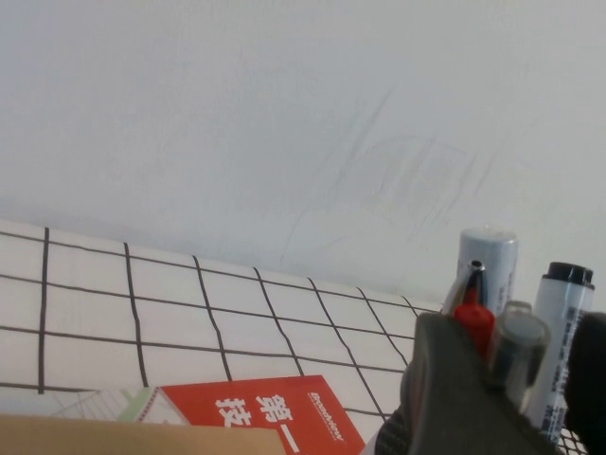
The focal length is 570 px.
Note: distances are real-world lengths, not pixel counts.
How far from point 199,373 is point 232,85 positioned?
168 mm

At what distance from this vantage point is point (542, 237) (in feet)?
1.644

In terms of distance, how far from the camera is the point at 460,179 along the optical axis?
43.9 cm

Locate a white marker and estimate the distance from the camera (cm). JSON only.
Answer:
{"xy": [561, 312], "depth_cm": 17.1}

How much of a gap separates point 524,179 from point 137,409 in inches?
13.63

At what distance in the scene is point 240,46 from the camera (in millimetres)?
336

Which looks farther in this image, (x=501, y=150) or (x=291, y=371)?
(x=501, y=150)

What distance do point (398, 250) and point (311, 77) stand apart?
164 mm

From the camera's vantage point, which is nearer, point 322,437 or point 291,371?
point 322,437

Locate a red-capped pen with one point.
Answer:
[474,318]

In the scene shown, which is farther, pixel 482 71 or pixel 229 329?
pixel 482 71

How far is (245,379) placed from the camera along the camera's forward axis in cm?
30.7

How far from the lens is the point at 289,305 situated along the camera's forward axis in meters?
0.391

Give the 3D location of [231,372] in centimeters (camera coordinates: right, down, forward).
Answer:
(-3.9, 7.4, 30.7)

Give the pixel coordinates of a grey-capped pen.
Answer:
(517,353)

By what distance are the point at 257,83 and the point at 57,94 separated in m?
0.112

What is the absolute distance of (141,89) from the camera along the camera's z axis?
13.05 inches

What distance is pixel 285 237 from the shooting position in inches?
16.37

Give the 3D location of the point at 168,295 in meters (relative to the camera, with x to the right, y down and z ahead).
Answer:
(-0.081, 0.037, 0.343)

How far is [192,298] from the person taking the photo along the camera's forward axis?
0.351m
